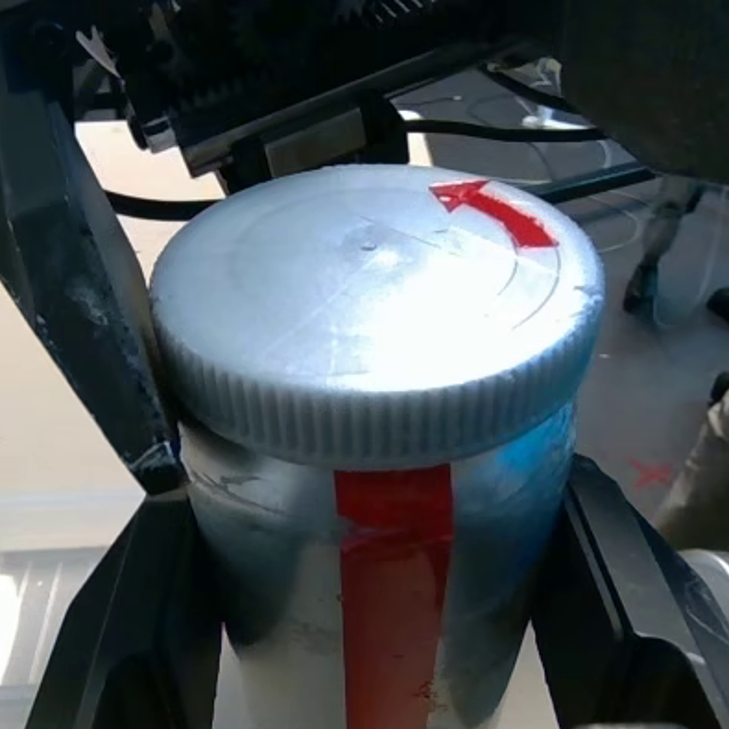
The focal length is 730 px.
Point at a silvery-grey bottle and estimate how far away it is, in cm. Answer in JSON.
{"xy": [375, 331], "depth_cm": 7.7}
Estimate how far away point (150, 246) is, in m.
0.529
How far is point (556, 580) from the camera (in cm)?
10.1
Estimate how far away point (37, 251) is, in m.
0.090
